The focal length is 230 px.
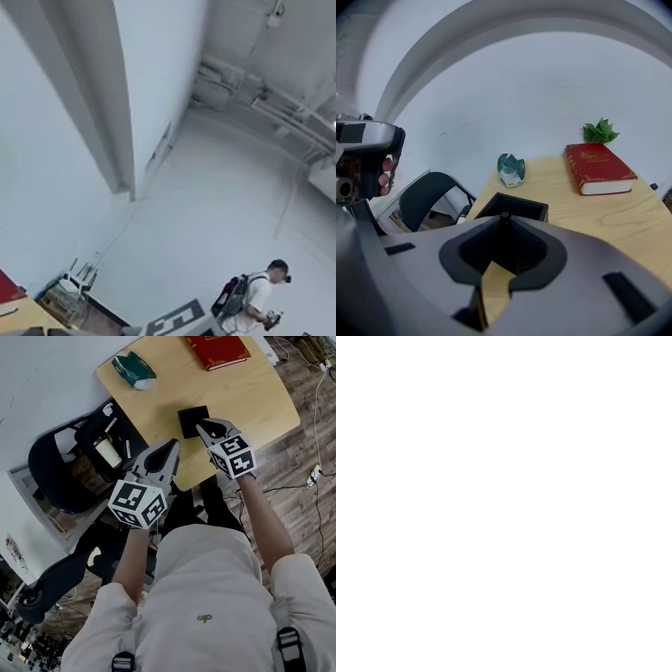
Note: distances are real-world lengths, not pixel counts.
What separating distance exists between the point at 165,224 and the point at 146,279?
0.720 meters

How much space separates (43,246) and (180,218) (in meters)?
2.097

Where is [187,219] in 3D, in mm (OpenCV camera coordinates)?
(266, 638, 3066)

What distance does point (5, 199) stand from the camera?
630 mm

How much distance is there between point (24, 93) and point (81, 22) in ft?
0.850

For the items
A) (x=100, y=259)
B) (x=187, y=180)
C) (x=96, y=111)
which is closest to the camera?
(x=96, y=111)

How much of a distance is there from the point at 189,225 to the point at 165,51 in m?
2.293

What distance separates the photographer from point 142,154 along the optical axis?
1.788 metres

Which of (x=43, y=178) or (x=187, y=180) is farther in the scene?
(x=187, y=180)

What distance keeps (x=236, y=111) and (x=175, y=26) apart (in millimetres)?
2515

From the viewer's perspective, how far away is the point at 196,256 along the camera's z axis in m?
2.911

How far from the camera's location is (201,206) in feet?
10.390

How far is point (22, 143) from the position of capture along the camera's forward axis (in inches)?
24.24

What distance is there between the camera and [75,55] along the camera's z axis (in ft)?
2.330

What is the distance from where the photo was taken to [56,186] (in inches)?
39.01

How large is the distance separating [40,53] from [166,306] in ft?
9.439

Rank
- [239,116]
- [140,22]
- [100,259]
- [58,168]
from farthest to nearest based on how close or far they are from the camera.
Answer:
[239,116]
[100,259]
[58,168]
[140,22]

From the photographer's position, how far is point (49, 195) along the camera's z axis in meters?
0.948

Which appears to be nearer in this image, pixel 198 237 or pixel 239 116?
pixel 198 237

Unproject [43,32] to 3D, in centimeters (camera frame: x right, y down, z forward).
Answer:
(-28.1, -37.6, 52.5)

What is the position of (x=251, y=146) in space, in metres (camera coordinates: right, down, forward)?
(1.191, -0.312, 3.632)

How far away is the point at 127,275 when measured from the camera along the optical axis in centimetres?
265.6

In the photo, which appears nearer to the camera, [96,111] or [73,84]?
[73,84]
